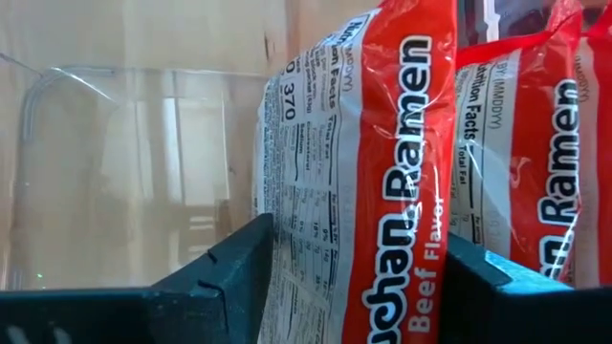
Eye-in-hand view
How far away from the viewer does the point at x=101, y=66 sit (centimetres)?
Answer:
About 17cm.
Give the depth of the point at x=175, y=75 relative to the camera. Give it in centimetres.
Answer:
Around 17cm.
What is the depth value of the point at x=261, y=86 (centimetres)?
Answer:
Approximately 18cm.
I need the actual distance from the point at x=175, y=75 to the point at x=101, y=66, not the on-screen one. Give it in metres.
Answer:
My estimate is 0.04m.
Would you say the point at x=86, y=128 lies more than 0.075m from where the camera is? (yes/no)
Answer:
Yes.
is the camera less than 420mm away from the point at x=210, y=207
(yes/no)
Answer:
Yes.
